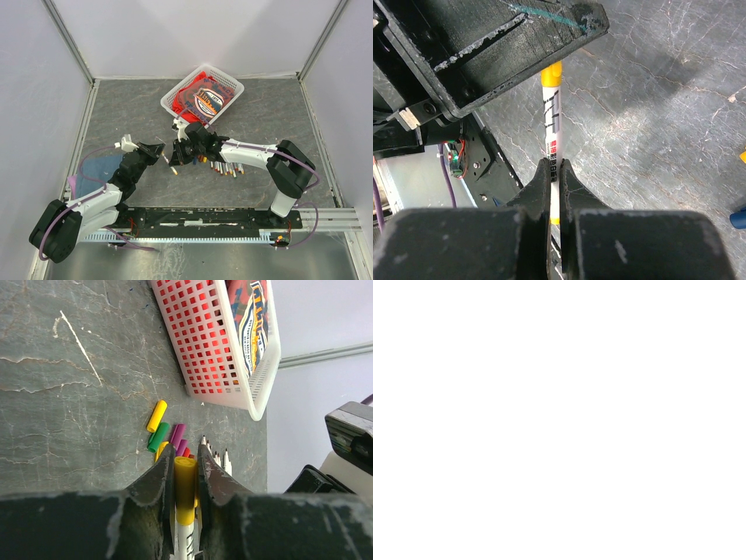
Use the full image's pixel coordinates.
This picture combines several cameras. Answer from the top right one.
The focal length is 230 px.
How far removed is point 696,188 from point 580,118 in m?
0.12

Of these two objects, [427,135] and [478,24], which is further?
[427,135]

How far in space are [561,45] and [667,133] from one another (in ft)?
0.43

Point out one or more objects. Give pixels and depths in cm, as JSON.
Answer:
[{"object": "yellow cap", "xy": [550, 75], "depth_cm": 12.4}]

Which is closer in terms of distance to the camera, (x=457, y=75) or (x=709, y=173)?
(x=457, y=75)

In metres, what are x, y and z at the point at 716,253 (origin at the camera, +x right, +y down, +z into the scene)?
(0.022, 0.016, 0.031)

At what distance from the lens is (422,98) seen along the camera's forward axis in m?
0.11

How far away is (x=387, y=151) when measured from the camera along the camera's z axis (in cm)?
27.0

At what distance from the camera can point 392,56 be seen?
0.10 m

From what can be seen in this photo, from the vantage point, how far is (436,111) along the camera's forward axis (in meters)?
0.11

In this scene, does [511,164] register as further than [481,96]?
Yes

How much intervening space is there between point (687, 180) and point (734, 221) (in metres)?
0.04

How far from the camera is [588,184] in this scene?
243 mm

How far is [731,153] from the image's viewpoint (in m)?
0.16

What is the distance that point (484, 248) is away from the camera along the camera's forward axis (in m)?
0.03

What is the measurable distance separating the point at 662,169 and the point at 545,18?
15.6 cm

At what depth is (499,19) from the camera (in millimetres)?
100

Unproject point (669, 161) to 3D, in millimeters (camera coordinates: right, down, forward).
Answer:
(92, 17, 189)
